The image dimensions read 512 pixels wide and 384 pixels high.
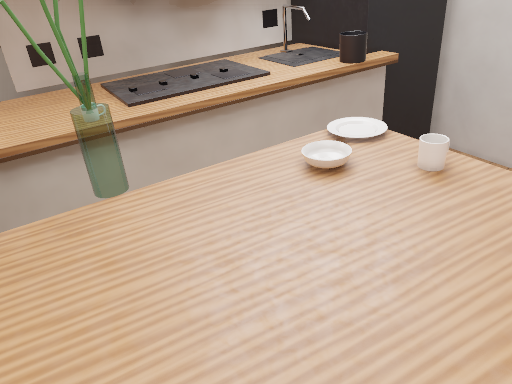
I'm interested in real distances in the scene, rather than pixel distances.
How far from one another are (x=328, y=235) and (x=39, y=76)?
2357 mm

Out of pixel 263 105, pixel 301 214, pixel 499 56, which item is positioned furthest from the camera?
pixel 499 56

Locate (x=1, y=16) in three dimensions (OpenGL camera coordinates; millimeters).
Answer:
(-1464, 1010, -2403)

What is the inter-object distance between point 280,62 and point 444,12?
1358 millimetres

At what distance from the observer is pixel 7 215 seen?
1964 mm

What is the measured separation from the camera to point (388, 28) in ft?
9.410

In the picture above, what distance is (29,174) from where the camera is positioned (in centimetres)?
194.8

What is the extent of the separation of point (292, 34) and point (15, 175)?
242.2 cm

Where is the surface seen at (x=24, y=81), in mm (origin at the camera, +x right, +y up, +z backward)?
(-1433, 684, -2585)

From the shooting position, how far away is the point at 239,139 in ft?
8.199

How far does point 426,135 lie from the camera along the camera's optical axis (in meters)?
1.307

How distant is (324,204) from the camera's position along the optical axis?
1168 millimetres

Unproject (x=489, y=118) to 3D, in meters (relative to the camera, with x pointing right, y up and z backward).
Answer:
(1.787, 0.563, -3.197)

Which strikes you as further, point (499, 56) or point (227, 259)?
point (499, 56)

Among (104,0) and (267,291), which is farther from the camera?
(104,0)

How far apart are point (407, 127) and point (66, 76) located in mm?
2556

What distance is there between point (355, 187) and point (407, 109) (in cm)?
233.7

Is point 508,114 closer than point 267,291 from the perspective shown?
No

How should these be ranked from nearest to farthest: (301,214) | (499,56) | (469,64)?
(301,214), (499,56), (469,64)

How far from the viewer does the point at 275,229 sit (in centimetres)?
107.7

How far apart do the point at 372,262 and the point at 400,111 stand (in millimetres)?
2607

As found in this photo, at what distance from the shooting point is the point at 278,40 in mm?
3433

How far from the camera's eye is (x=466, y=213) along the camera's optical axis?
1076mm
